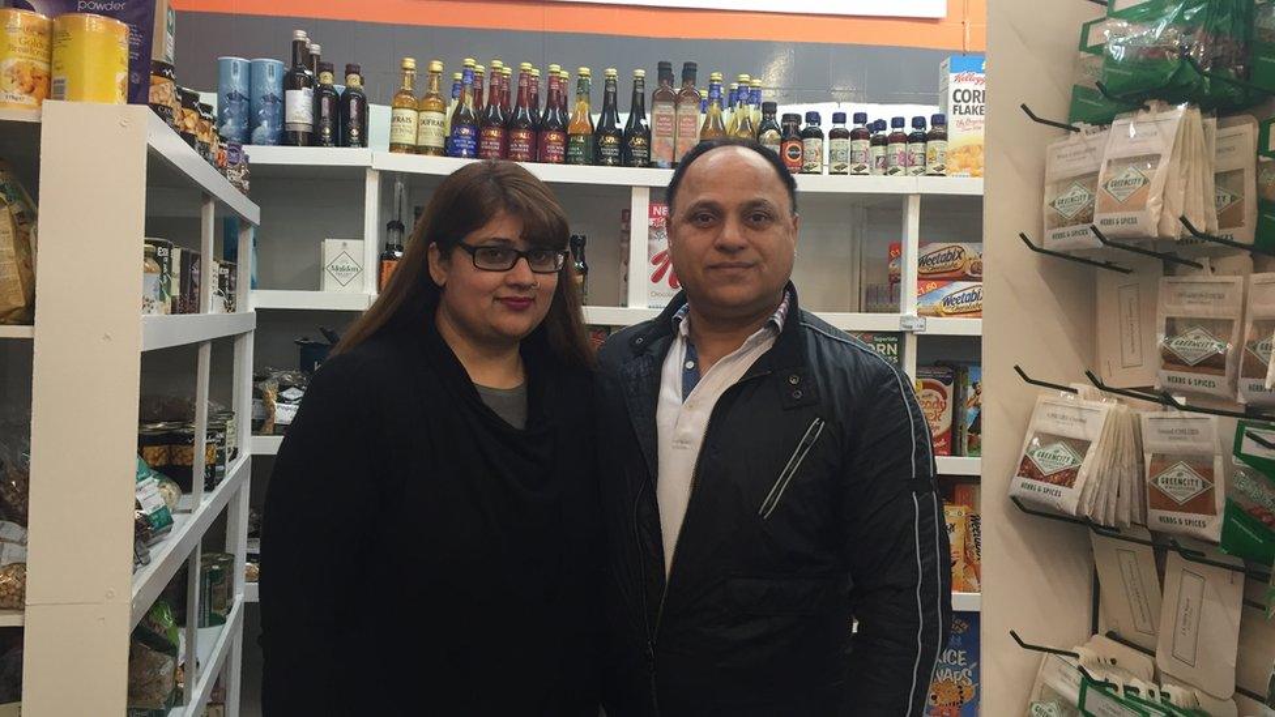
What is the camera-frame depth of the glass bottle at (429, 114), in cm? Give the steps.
Edge pixels: (436, 59), (429, 155)
Actual span across the view ≈ 34.4 cm
Apparent span = sqrt((436 - 429)^2 + (155 - 59)^2) = 96 px
Focal length ≈ 990 px
Distance = focal length * actual span / apparent span = 990 * 34.4 / 96 = 354.8 cm
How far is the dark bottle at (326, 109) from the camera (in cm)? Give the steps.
Edge pixels: (327, 62), (326, 147)
Actual span across the view ≈ 30.5 cm
Apparent span = sqrt((327 - 326)^2 + (147 - 62)^2) = 85 px
Distance = focal length * actual span / apparent span = 990 * 30.5 / 85 = 355.2 cm
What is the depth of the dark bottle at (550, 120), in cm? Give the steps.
Edge pixels: (556, 65), (550, 163)
Actual span across the view ≈ 36.2 cm
Apparent span = sqrt((556 - 550)^2 + (163 - 65)^2) = 98 px
Distance = focal length * actual span / apparent span = 990 * 36.2 / 98 = 365.7 cm
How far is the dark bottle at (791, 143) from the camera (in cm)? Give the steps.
Edge pixels: (792, 113), (792, 173)
Actual span across the view ≈ 22.7 cm
Apparent span = 173 - 113 = 60 px
Distance = focal length * actual span / apparent span = 990 * 22.7 / 60 = 374.6 cm
